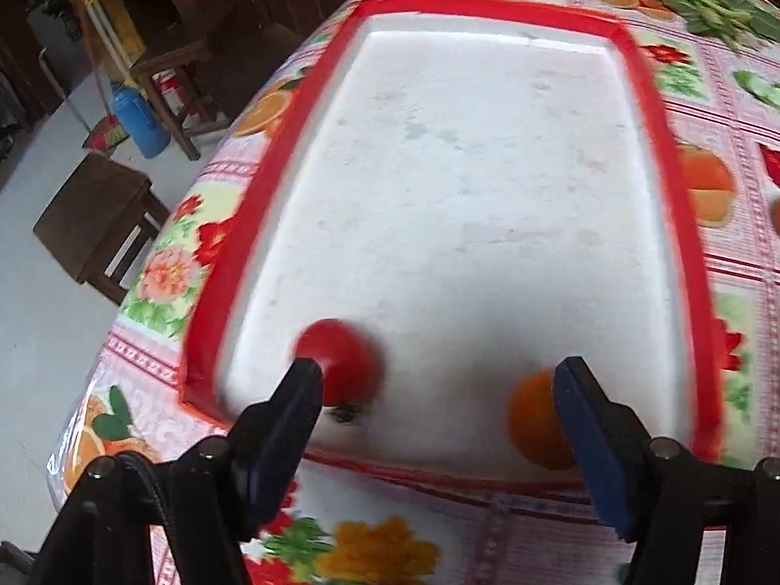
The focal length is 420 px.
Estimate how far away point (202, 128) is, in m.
1.326
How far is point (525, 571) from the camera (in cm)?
11.6
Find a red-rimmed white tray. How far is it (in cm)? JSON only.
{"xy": [466, 187], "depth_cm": 20.6}
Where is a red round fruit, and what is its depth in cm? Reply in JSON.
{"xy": [346, 361], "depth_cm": 14.2}
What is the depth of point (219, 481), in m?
0.063
